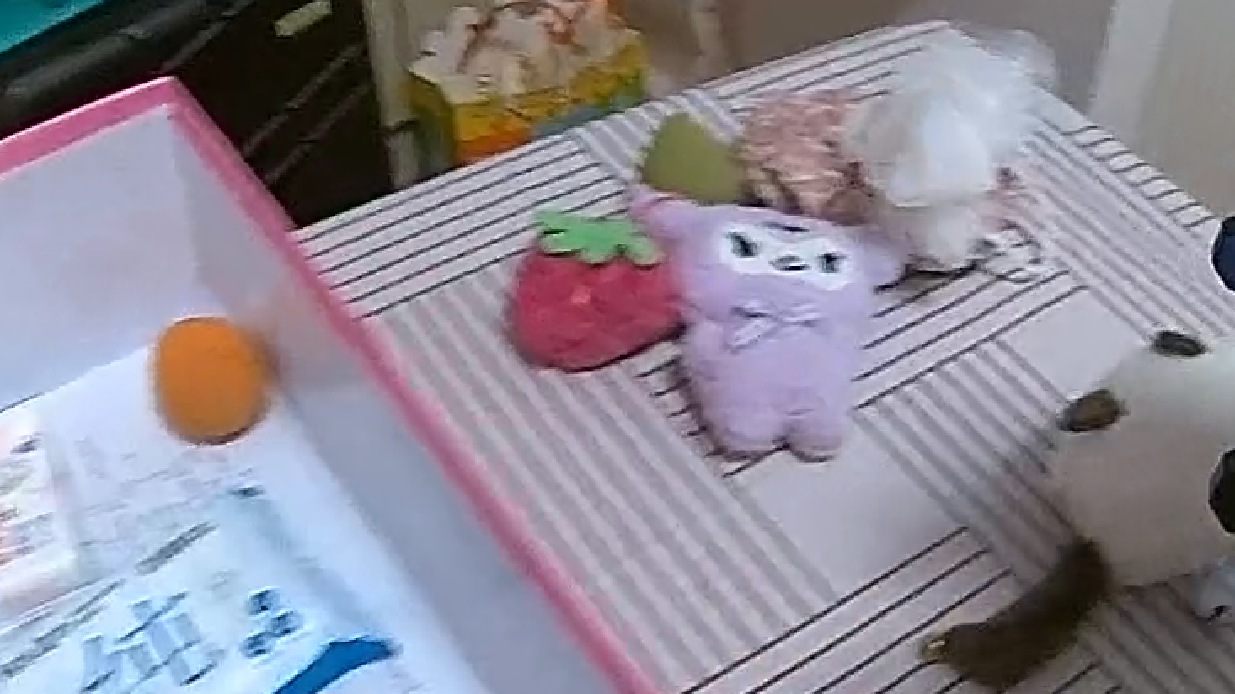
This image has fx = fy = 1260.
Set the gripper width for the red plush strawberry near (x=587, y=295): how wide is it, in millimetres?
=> 58 mm.
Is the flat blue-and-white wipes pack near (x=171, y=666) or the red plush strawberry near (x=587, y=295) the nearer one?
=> The flat blue-and-white wipes pack.
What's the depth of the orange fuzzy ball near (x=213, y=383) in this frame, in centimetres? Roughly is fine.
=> 41 cm.
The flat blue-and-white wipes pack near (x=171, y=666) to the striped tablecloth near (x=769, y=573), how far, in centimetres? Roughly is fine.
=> 18 cm.
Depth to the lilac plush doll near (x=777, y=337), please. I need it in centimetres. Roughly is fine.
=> 41 cm.
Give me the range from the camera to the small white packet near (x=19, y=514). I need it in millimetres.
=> 375 mm.
